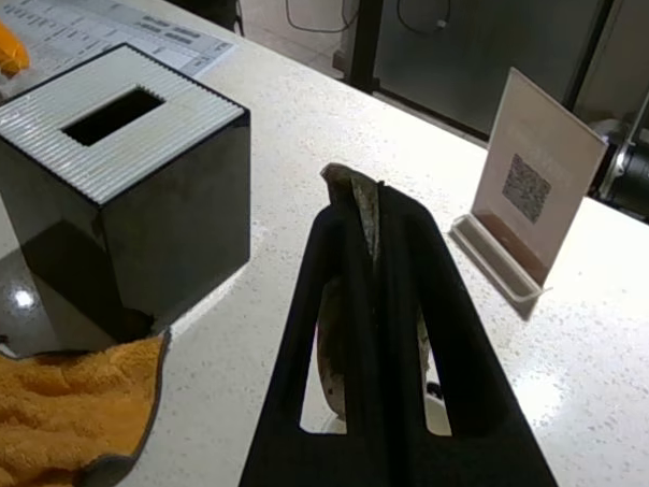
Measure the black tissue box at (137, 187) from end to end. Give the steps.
Actual size ≈ 20.0 cm
Edges: (78, 66), (194, 302)
Size in the image = √((194 − 78)² + (302 − 66)²) = 263 px
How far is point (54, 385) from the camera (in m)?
0.490
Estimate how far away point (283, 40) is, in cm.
216.8
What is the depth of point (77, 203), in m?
0.440
